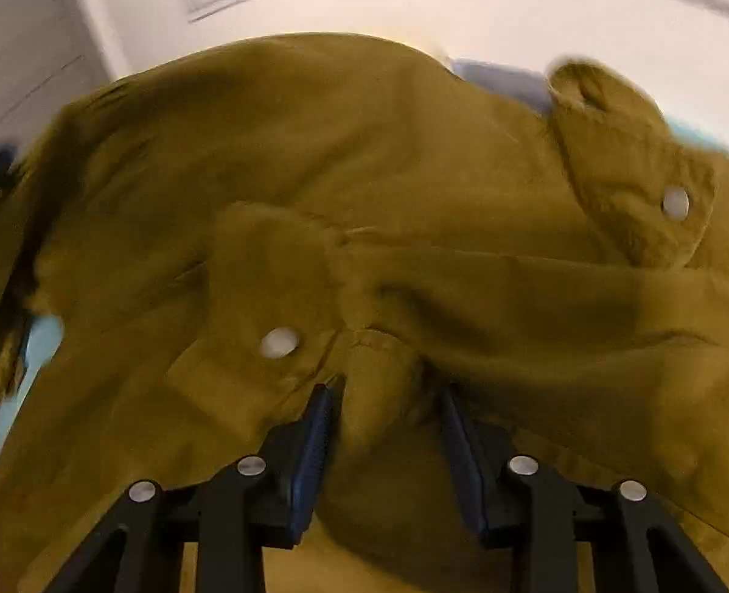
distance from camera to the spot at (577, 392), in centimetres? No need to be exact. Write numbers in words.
Ten centimetres.
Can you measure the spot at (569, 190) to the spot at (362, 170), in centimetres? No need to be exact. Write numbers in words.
Nine centimetres.
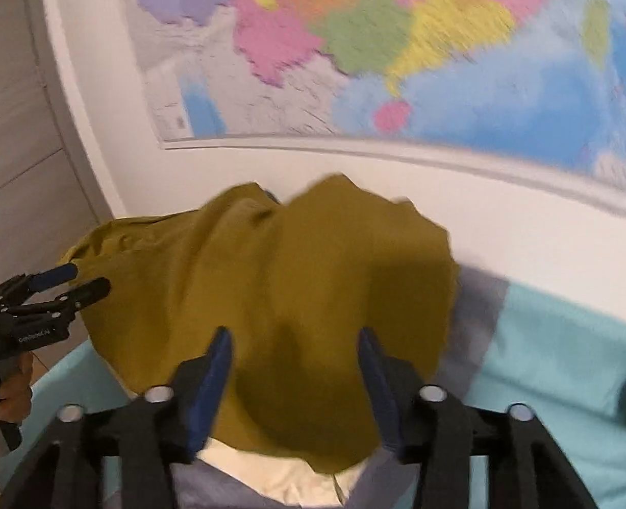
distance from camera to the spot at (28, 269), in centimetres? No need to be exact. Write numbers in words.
Ninety-three centimetres.
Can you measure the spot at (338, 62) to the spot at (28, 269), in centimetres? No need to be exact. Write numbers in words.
One hundred forty-two centimetres.
